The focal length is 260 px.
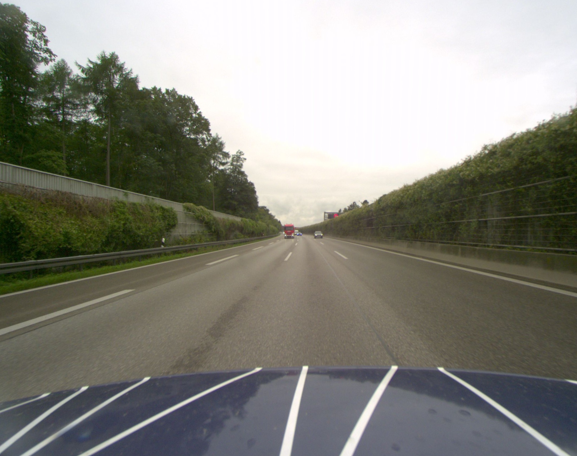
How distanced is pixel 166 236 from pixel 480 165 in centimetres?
2158

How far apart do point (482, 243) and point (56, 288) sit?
15.9m

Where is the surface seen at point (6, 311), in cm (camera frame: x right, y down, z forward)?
(-654, 197, 662)

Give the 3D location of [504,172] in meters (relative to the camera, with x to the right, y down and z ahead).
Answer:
(7.31, -1.86, 8.43)

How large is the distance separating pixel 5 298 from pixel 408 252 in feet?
58.0

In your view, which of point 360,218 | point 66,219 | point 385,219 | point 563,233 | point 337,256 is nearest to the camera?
point 563,233

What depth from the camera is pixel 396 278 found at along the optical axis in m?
8.73

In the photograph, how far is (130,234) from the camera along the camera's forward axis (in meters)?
16.3

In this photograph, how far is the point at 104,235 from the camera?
13858 mm

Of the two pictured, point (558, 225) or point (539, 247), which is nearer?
point (558, 225)

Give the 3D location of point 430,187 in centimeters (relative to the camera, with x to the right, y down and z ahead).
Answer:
(807, -226, 1439)

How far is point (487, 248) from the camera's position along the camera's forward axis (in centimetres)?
948

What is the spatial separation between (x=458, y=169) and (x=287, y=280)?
30.3 ft

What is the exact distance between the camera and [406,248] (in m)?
16.6

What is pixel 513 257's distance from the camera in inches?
308

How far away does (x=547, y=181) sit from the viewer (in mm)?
7456

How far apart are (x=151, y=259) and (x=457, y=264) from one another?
1838 centimetres

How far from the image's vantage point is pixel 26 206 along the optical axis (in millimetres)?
10878

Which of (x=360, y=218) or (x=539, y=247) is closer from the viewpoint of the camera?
(x=539, y=247)

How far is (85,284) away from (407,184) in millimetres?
19037

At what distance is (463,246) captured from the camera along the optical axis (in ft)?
37.9

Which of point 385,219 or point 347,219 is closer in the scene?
point 385,219

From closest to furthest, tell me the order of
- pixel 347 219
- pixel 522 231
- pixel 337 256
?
pixel 522 231 < pixel 337 256 < pixel 347 219
